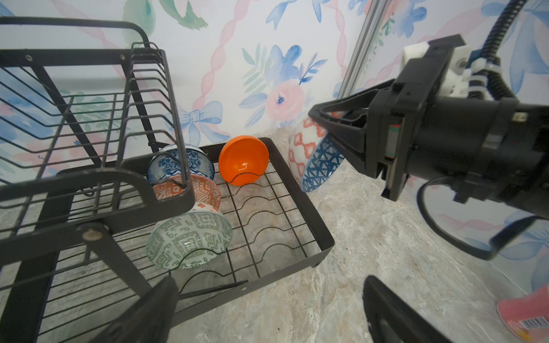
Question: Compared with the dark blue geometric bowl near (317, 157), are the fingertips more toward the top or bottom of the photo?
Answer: Bottom

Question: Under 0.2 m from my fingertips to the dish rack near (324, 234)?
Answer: No

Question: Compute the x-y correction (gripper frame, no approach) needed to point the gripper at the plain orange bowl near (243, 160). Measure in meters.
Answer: 0.055 m to the left; 0.077 m down

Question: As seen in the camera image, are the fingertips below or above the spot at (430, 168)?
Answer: Below

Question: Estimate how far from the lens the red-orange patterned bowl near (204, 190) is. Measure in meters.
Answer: Approximately 0.318 m

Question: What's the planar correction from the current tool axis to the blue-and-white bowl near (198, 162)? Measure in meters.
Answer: 0.132 m to the left; 0.054 m down

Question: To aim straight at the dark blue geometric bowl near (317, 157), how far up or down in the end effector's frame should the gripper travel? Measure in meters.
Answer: 0.012 m up

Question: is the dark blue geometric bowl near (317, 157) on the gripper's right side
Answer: Yes

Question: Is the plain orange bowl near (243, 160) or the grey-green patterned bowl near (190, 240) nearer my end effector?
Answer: The grey-green patterned bowl

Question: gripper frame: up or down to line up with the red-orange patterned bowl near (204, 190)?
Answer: Down

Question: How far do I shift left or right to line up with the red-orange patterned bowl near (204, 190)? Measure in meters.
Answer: 0.104 m to the left

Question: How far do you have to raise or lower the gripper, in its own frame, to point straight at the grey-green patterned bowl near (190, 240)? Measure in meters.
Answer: 0.151 m down

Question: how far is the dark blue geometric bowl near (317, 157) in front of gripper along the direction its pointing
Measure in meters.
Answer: Approximately 0.130 m

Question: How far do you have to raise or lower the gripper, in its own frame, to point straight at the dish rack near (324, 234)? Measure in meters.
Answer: 0.145 m down

